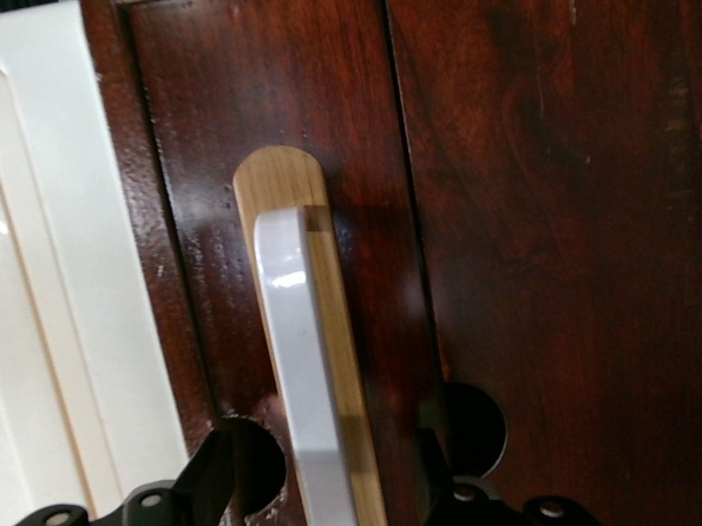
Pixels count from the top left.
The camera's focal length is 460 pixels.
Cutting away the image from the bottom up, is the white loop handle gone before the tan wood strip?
yes
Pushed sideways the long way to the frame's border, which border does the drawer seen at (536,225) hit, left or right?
left
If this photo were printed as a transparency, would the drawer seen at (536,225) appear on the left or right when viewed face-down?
left
